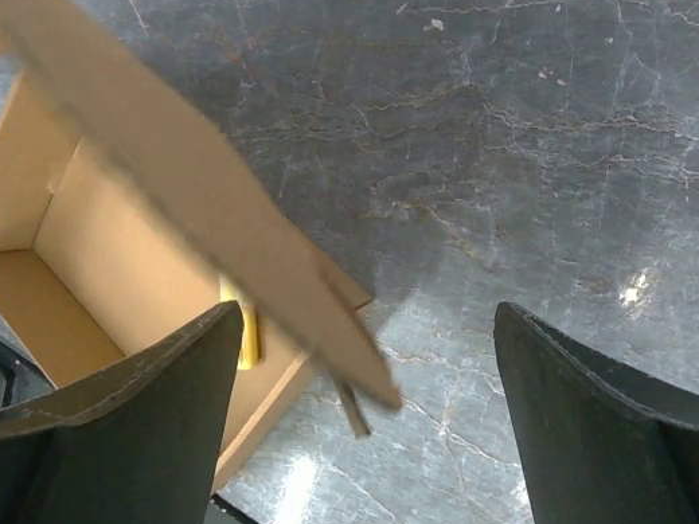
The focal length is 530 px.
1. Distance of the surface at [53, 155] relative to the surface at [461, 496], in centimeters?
37.0 cm
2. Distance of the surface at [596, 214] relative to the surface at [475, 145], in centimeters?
7.2 cm
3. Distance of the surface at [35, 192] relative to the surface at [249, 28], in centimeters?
21.6 cm
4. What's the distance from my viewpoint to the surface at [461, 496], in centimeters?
31.1 cm
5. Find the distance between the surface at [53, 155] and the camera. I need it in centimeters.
39.6 cm
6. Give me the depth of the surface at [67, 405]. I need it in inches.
3.3 in
